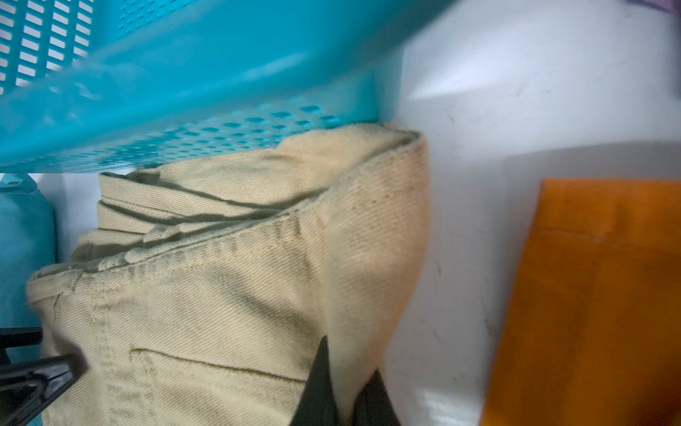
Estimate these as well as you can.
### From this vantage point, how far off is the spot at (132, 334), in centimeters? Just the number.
13.6

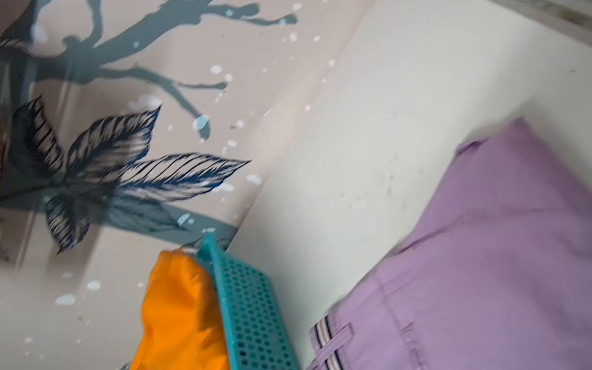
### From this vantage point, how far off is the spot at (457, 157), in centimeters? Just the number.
28.4

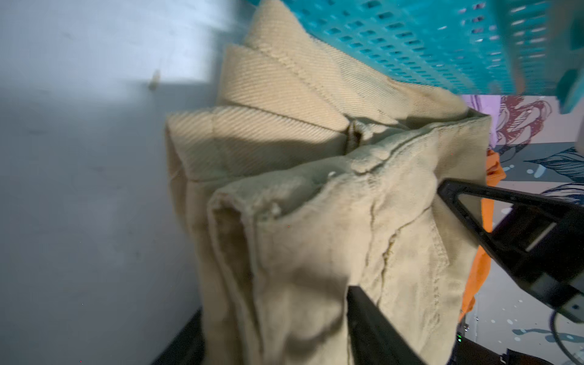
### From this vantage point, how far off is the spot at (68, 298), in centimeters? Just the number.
6.3

